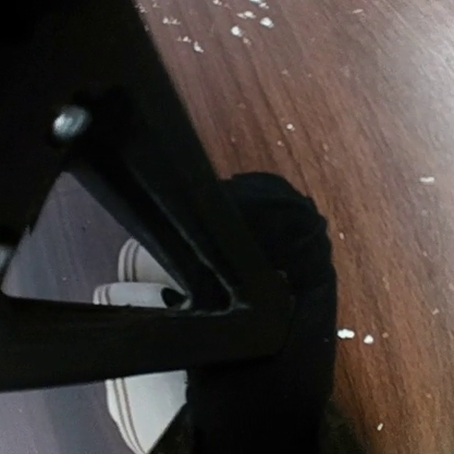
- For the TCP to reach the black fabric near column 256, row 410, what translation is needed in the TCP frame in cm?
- left by 0.1cm, up by 1.2cm, back by 0.6cm
